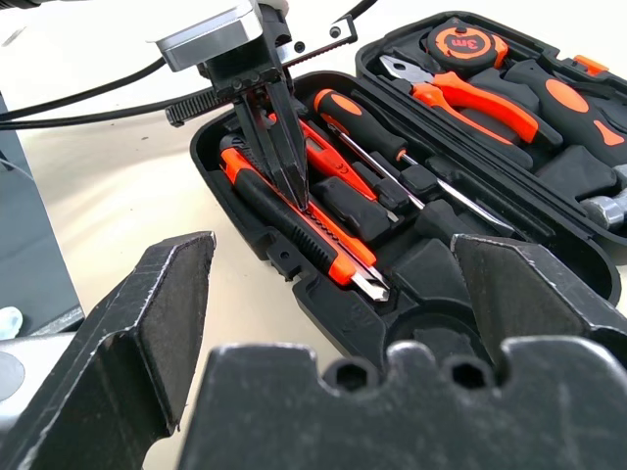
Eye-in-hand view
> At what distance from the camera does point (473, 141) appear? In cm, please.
~25.7 cm
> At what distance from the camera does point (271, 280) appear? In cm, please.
~23.1 cm
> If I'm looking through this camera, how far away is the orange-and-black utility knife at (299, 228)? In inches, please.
~8.7 in
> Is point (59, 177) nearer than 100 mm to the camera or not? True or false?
false
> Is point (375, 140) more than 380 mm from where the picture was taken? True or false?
false
